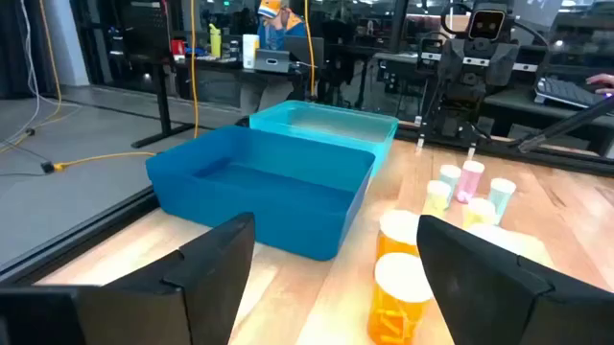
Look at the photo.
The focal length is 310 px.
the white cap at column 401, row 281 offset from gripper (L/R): Right by 5.6 centimetres.
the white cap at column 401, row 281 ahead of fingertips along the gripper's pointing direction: 9.0 centimetres.
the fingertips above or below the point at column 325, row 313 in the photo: Above.
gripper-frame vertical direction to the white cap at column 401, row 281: Down.
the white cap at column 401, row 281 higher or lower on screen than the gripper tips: Lower.
